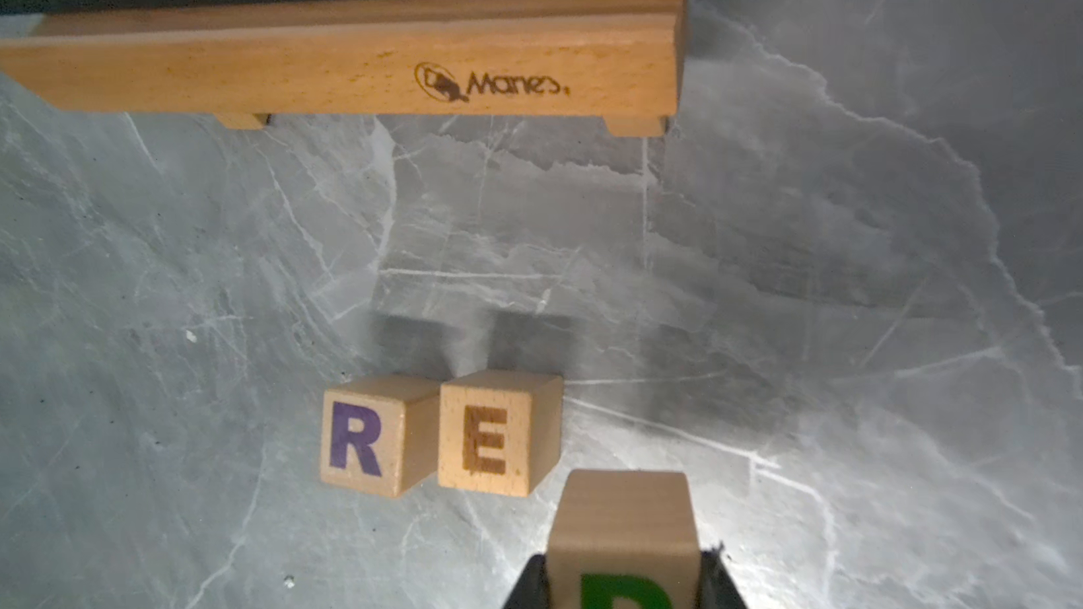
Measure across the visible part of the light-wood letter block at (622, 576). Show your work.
Real size ~ 2.7 cm
Edges: (548, 575), (698, 579)
Size in the image = sqrt((698 - 548)**2 + (579 - 575)**2) = 150 px
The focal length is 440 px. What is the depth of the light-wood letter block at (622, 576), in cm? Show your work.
Depth = focal length * real size / size in the image = 440 * 2.7 / 150 = 7.9 cm
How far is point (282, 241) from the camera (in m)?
0.177
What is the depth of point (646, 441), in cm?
15.3
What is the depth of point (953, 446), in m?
0.136
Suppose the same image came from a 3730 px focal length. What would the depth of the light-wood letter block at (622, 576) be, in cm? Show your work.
Depth = focal length * real size / size in the image = 3730 * 2.7 / 150 = 67.1 cm
